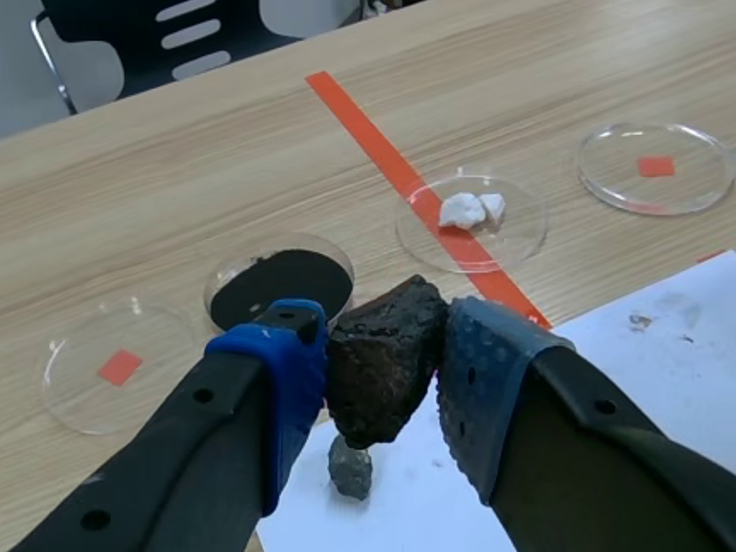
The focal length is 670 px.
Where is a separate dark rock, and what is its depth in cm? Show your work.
Location: (348, 465)
Edges: (329, 468), (372, 468)
Span in pixels = 372 - 329 = 43 px
True span ≈ 1.9 cm
Depth = focal length * true span / span in pixels = 670 * 1.9 / 43 = 29.6 cm
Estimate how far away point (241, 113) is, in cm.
53.5
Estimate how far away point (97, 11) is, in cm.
101.4
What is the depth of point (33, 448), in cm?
34.8
